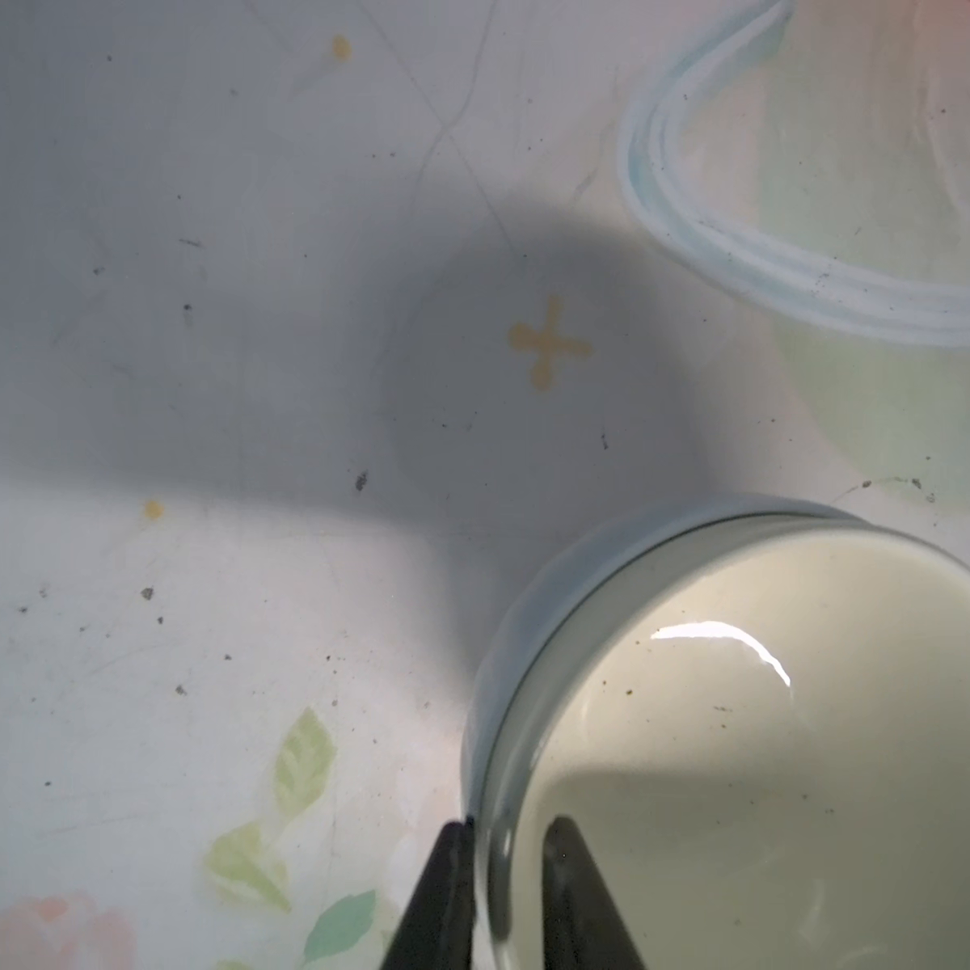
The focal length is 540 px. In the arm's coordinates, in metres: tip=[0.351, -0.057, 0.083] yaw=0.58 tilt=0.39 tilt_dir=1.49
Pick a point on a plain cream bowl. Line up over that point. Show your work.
Plain cream bowl: pixel (757, 757)
Where the gripper would land: (509, 825)
Offset right in the image: about 0.074 m
Offset up in the image: about -0.016 m (measured parallel to the ground, though from here the point appears above the landing spot)
Image right, in the arm's axes = (cos(yaw), sin(yaw)) = (cos(0.58), sin(0.58)) = (0.836, 0.548)
Image up, in the arm's axes = (-sin(yaw), cos(yaw)) = (-0.548, 0.836)
Move = offset right * image right + offset up * image up = 0.074 * (0.836, 0.548) + (-0.016) * (-0.548, 0.836) = (0.071, 0.027) m
Target = tip + move = (0.351, -0.057) + (0.071, 0.027) = (0.422, -0.030) m
Length of the move = sqrt(0.071^2 + 0.027^2) = 0.076 m
Lined up before moving (within 0.02 m)? 0.076 >= 0.02, so no
